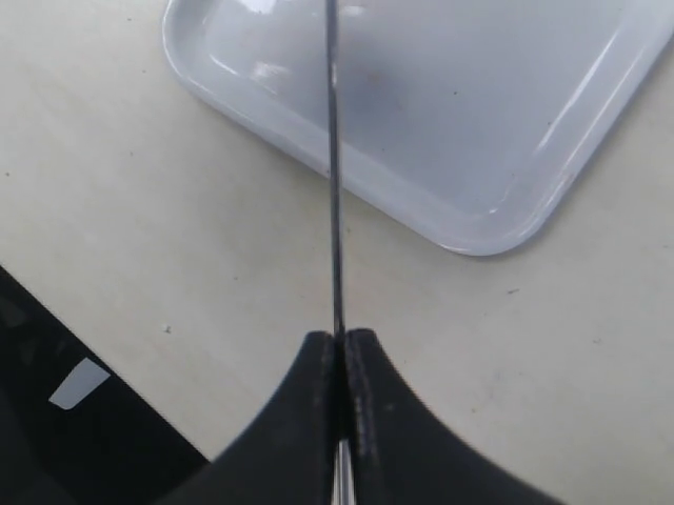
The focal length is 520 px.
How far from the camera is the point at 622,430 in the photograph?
0.714 ft

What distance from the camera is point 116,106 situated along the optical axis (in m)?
0.26

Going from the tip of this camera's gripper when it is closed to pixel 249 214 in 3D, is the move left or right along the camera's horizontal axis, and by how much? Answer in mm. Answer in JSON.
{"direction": "left", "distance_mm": 43}

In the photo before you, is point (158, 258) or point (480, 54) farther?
point (158, 258)

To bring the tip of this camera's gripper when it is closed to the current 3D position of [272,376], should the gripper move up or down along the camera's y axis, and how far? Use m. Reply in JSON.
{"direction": "down", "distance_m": 0.036}

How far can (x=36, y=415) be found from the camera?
0.37 meters

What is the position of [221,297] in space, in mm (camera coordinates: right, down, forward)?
(-56, 32, 253)

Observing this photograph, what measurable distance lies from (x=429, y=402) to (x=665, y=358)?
0.10 m

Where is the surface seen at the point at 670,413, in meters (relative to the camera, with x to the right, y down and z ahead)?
(0.137, 0.075, 0.213)

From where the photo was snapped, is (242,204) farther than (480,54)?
Yes

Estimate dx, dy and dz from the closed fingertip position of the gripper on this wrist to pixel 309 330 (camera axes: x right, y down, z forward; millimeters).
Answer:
(-14, 13, 125)

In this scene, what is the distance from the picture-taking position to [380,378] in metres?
0.09

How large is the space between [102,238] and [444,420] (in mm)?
188

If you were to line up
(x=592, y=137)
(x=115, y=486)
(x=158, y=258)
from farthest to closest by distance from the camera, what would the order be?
1. (x=115, y=486)
2. (x=158, y=258)
3. (x=592, y=137)

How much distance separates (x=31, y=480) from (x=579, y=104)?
423 mm

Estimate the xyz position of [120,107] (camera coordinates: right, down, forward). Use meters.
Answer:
(-0.107, -0.061, 0.259)

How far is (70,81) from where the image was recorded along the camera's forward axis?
26.4 cm

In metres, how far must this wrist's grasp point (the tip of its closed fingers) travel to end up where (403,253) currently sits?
0.12

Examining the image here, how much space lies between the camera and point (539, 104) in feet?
0.71

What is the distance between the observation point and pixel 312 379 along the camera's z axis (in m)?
0.09

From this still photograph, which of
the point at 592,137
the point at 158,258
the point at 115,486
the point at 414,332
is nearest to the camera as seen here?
the point at 592,137

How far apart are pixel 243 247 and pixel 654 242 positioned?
0.18 m

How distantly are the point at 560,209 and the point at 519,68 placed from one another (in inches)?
2.41

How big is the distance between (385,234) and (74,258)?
0.531 feet

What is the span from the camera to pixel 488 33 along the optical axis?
21.9 centimetres

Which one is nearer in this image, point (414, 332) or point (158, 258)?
point (414, 332)

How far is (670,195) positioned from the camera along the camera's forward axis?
0.686 ft
